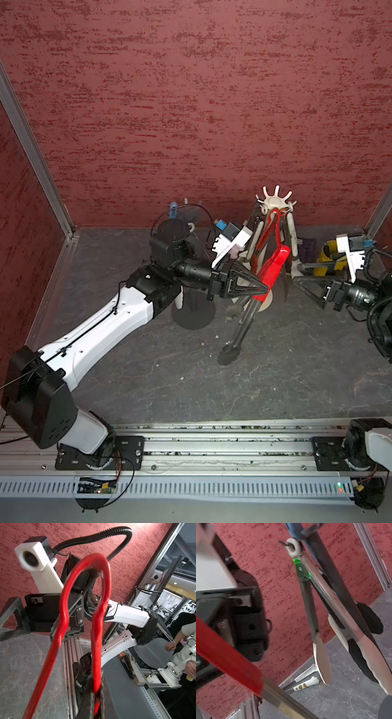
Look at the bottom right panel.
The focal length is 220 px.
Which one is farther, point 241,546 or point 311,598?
point 241,546

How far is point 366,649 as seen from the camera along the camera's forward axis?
0.288 meters

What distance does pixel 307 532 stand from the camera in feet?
0.925

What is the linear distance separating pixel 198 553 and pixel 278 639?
2.290ft

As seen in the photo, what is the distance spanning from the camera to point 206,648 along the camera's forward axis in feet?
0.429

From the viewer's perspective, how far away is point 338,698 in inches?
23.50

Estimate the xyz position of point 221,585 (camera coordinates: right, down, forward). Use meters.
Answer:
(-0.067, -0.031, 0.215)

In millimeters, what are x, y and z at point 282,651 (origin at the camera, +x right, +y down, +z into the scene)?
(-39, 116, 896)

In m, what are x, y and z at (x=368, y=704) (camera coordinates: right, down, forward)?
(0.188, 0.195, 0.521)

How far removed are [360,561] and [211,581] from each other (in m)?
0.798

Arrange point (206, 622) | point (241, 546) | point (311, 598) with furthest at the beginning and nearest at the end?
1. point (241, 546)
2. point (311, 598)
3. point (206, 622)

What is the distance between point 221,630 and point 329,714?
46.9cm

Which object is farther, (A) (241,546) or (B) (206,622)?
(A) (241,546)

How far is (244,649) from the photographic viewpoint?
0.224m

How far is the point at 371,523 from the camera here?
31.46 inches

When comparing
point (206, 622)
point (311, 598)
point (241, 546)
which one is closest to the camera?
point (206, 622)

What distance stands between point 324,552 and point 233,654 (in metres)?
0.207

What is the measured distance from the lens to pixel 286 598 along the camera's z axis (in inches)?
33.49

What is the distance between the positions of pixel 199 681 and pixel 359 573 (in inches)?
33.47

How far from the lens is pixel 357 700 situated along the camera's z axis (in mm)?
552

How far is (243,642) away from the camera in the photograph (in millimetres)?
225

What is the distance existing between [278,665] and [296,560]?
2.163 ft
